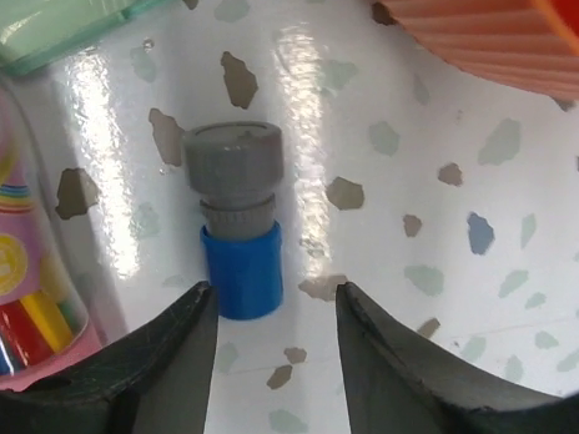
What's the distance from my viewpoint to the surface at (476, 21)? Roughly is fine. Roughly 100 mm.
What's the distance from my viewpoint to the surface at (43, 180)? Roughly is fine. Close to 168 mm.
Quick one: depth of the surface at (132, 281)? Roughly is fine. I'd estimate 185 mm.
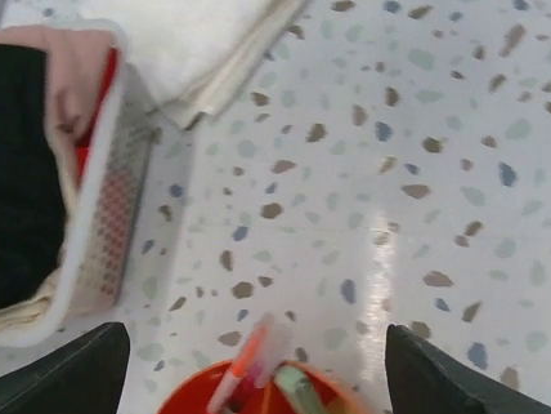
What's the distance from my viewpoint to the surface at (516, 207)? Roughly is fine. Roughly 362 mm.
What's the distance from my viewpoint to the surface at (296, 200)? Roughly is fine. Close to 424 mm.
Quick one: depth of the surface at (223, 163)? Roughly is fine. I'd estimate 461 mm.
